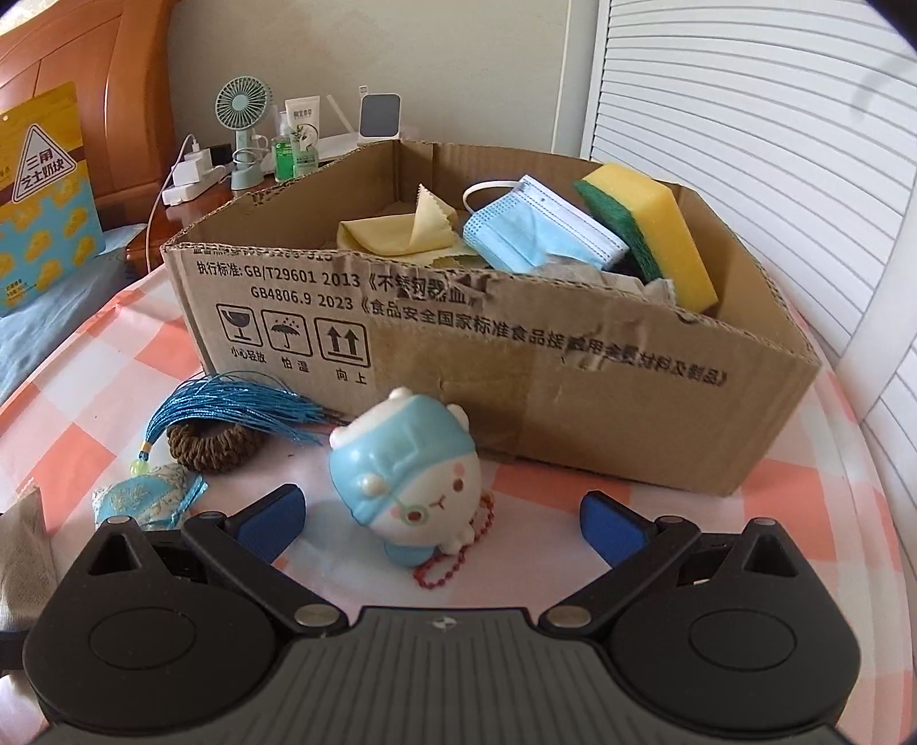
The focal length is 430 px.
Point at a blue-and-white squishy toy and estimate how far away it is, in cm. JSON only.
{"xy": [410, 470], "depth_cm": 11.7}
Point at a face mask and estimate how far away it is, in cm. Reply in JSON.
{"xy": [533, 230], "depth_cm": 21.7}
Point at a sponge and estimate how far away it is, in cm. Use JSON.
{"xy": [659, 230], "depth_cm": 16.9}
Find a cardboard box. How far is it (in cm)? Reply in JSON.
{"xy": [516, 356], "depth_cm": 13.1}
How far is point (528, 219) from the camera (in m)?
0.220
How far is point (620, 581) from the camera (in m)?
0.065
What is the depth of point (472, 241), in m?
0.235
